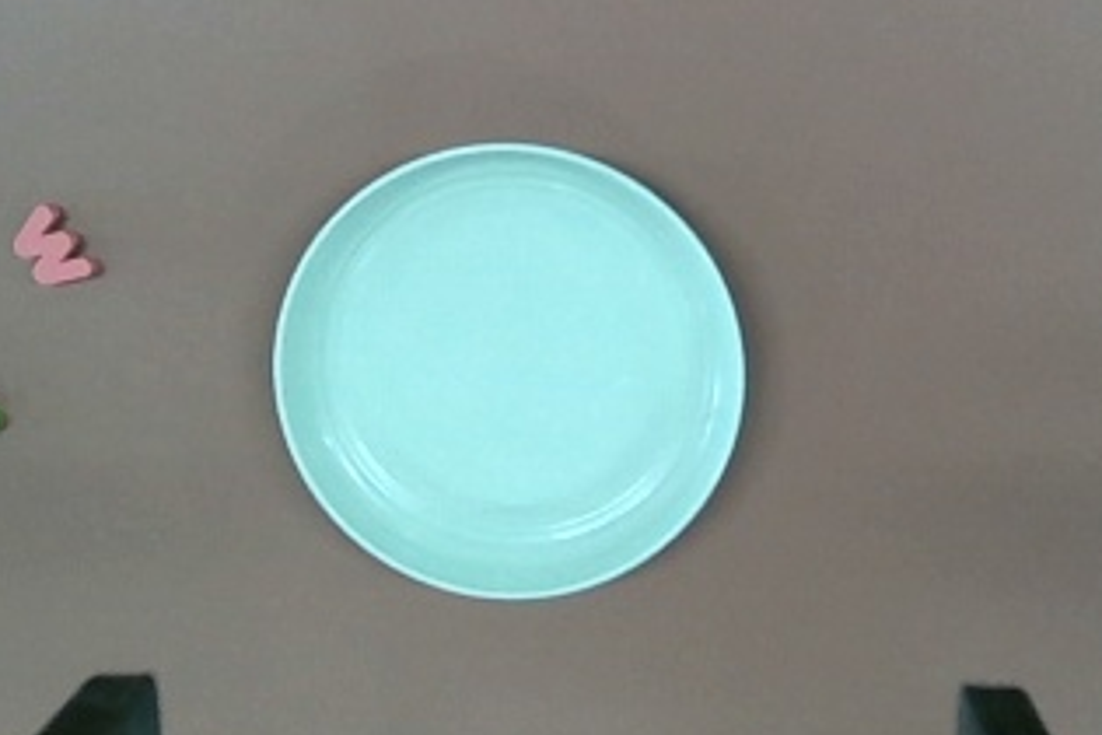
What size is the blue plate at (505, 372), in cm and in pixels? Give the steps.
Real span ≈ 19.8 cm
Edges: (274, 371), (743, 371)
Apparent span = 743 − 274 = 469 px
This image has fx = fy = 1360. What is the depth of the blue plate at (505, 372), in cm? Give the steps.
Depth = focal length × real span / apparent span = 1360 × 19.8 / 469 = 57.4 cm
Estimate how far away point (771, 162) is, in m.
0.578
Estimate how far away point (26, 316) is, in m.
0.595
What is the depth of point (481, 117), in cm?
57.7
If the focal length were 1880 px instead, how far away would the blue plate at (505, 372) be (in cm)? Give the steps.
Depth = focal length × real span / apparent span = 1880 × 19.8 / 469 = 79.4 cm
